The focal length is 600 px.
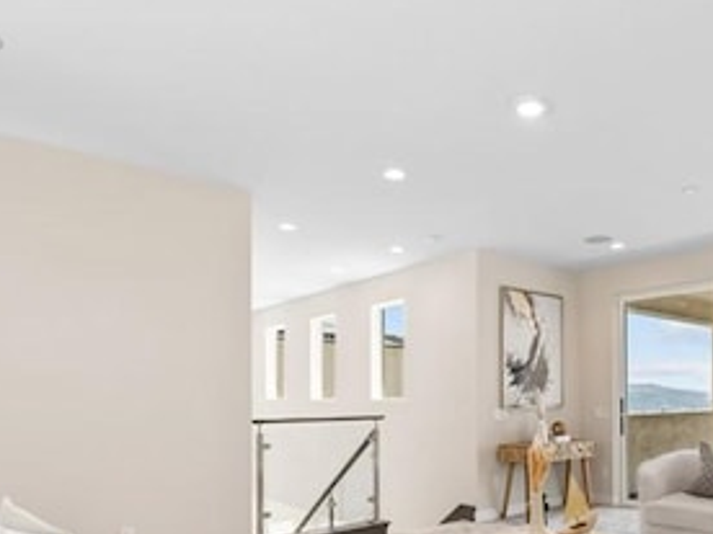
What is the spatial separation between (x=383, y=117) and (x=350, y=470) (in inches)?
124

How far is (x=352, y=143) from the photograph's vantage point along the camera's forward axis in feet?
11.7

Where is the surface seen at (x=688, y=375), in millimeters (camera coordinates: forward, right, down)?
(5258, 3298, 1049)

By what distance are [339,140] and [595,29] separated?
61.9 inches

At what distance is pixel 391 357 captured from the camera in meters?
6.87

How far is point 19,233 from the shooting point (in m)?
3.84

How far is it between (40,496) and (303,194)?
7.88ft

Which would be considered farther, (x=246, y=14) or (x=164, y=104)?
(x=164, y=104)

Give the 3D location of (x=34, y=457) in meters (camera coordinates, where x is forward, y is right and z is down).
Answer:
(3.63, -1.67, 1.09)

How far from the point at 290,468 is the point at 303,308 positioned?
3.71m

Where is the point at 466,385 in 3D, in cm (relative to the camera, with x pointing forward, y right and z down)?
(549, 108, 114)

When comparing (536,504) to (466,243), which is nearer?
(536,504)

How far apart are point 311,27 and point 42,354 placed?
2.41m

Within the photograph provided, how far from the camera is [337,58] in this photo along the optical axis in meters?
2.75

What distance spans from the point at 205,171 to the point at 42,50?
132 centimetres

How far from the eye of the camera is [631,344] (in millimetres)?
5786

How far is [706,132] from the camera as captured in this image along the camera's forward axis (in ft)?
9.89

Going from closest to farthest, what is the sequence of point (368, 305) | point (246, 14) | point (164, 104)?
point (246, 14) < point (164, 104) < point (368, 305)

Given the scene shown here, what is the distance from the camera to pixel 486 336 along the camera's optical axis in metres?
5.51

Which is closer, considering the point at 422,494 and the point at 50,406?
the point at 50,406

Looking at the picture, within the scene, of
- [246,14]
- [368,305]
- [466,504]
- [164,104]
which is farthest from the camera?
[368,305]

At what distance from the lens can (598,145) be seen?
3304 millimetres

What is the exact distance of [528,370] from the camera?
569 cm
